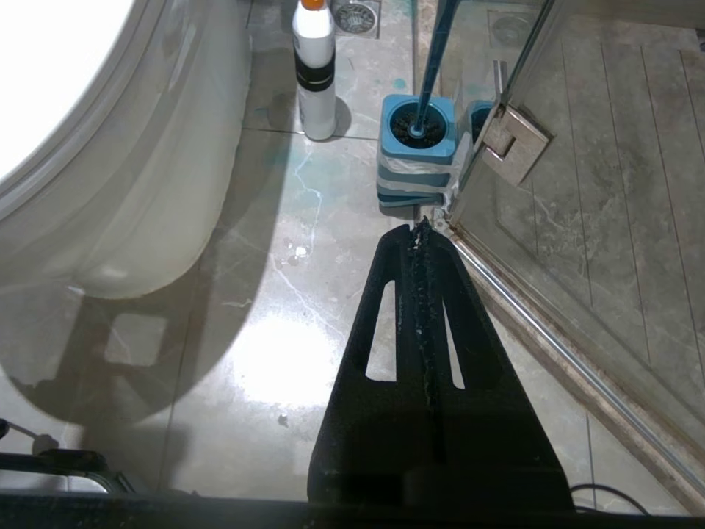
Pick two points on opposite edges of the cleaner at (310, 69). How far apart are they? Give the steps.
True size ≈ 5.4 cm
Edges: (296, 70), (334, 69)
Size in pixels = sqrt((334 - 296)^2 + (70 - 69)^2) = 38 px
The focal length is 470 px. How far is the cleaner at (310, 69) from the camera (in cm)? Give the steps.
Distance from the camera = focal length * true size / size in pixels = 470 * 5.4 / 38 = 66.8 cm
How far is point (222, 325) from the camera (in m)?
0.706
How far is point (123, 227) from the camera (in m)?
0.507
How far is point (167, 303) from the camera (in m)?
0.716
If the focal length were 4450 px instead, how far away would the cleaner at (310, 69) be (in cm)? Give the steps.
Distance from the camera = focal length * true size / size in pixels = 4450 * 5.4 / 38 = 632.4 cm
